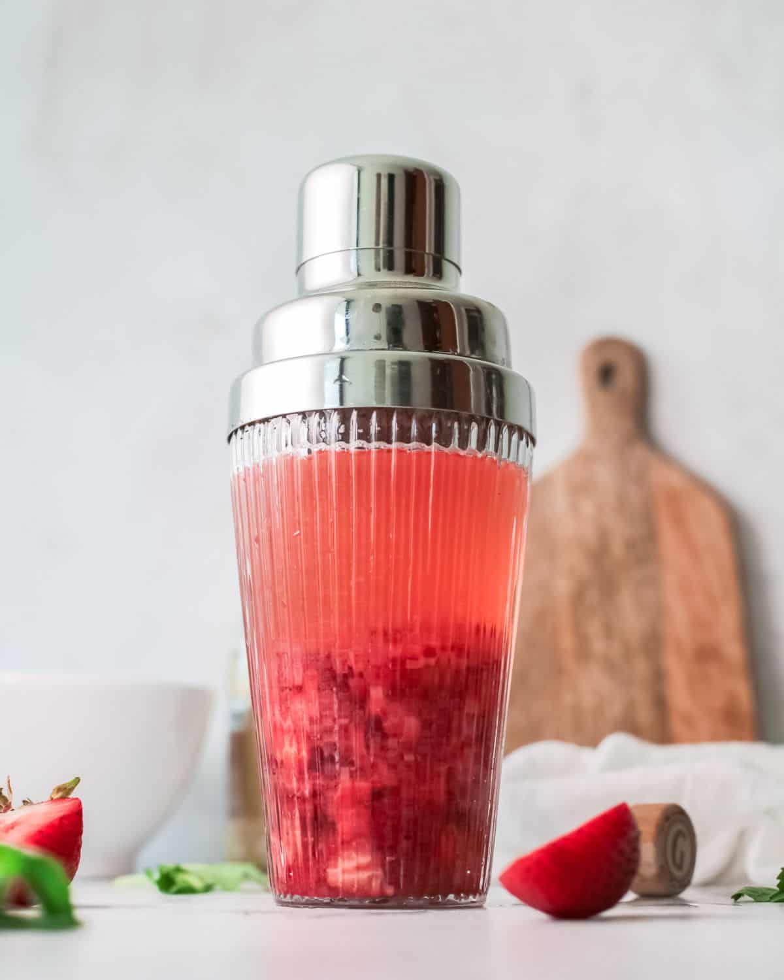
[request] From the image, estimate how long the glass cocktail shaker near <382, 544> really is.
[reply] Around 0.207 meters.
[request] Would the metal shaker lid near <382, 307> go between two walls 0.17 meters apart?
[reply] Yes.
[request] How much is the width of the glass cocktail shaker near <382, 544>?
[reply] Around 0.079 meters.
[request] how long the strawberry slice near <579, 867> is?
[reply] Around 0.036 meters.
